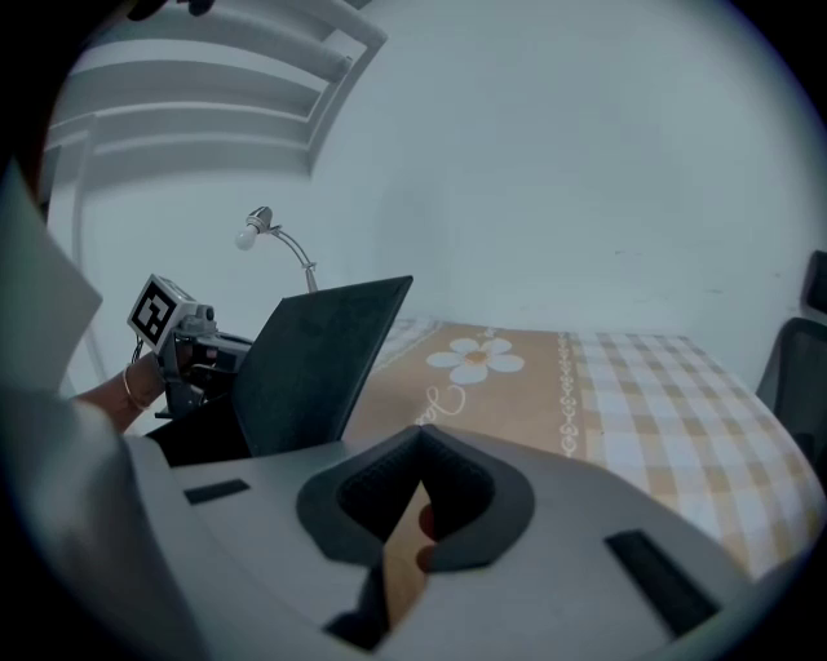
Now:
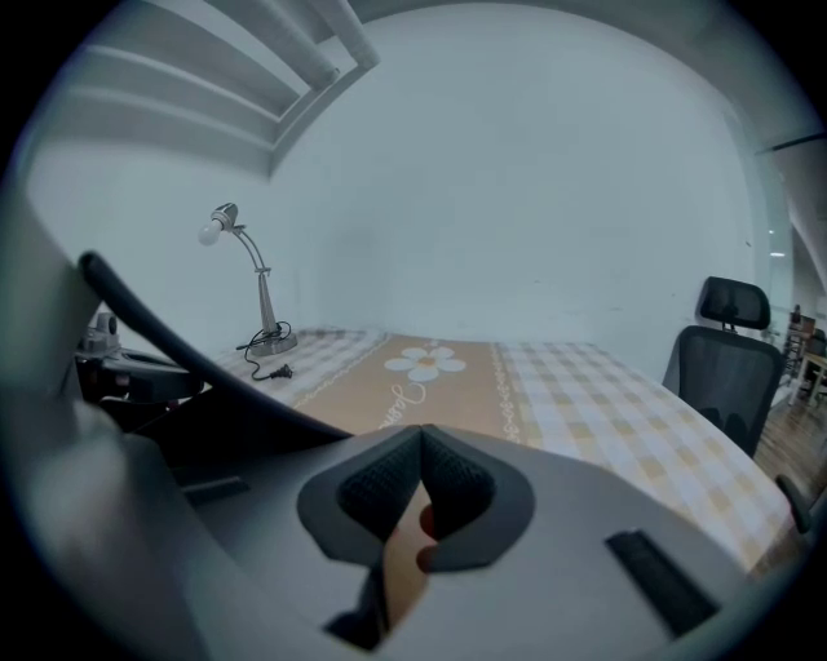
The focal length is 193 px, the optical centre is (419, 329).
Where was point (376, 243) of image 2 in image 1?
[419, 222]
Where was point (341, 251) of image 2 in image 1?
[385, 236]
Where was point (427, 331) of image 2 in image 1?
[482, 318]
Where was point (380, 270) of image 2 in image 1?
[426, 252]
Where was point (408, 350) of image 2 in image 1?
[458, 342]
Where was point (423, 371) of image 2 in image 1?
[469, 369]
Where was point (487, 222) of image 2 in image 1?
[546, 180]
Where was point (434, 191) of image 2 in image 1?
[476, 153]
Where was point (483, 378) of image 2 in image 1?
[545, 385]
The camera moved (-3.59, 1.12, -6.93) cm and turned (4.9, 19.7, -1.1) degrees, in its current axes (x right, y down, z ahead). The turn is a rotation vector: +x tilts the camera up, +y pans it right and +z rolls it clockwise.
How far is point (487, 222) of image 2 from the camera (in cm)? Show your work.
Match in image 1: (546, 180)
Lens distortion: too large to triangulate
Estimated depth ≈ 48.2 cm
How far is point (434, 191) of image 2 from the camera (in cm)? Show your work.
Match in image 1: (476, 153)
Lens distortion: too large to triangulate
Estimated depth ≈ 49.3 cm
